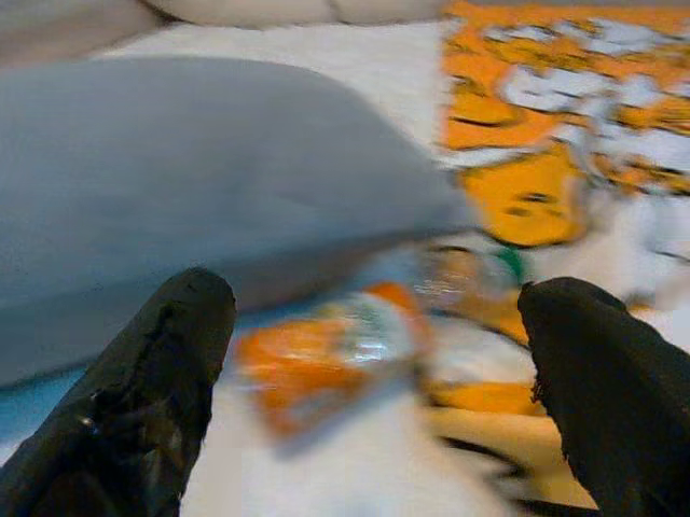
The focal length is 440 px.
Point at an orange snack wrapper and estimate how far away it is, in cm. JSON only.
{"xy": [307, 366], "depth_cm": 19.5}
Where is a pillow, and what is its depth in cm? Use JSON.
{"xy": [252, 171], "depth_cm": 19.8}
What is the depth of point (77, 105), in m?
0.203
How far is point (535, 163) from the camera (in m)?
0.364
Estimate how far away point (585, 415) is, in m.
0.077
